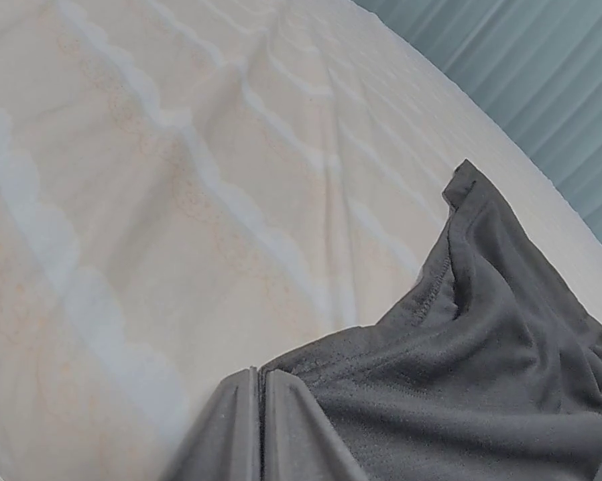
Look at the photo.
Prompt: Can you tell if pixel x=497, y=13 is closer to the camera than pixel x=439, y=258?
Response: No.

Prompt: Check which of pixel x=16, y=80 and pixel x=426, y=130 is farther from the camera.
Response: Pixel x=426, y=130.

Prompt: Is the camera closer to pixel x=293, y=350 than to pixel x=356, y=301?
Response: Yes.

Prompt: Using depth, how far is pixel x=426, y=130 from pixel x=16, y=80, in centimeters?
Response: 41.4 cm.

Prompt: please estimate depth for pixel x=324, y=100
[centimeters]
Response: 26.0 cm.

